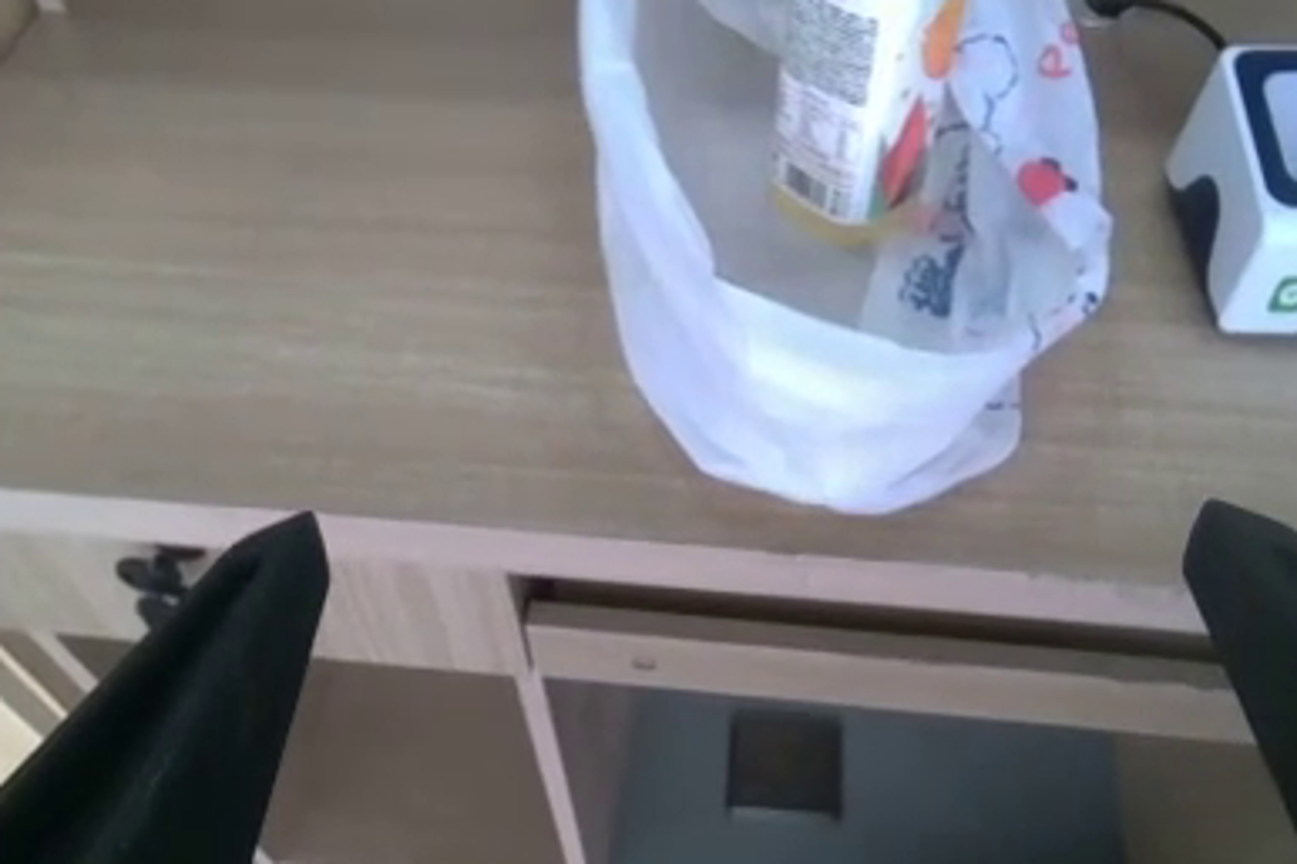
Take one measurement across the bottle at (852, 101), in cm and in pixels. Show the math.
Physical size ≈ 6.6 cm
Edges: (777, 93), (938, 111)
Size in pixels = √((938 - 777)² + (111 - 93)²) = 162 px
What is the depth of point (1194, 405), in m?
0.454
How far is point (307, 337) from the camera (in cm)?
47.8
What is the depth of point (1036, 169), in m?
0.465
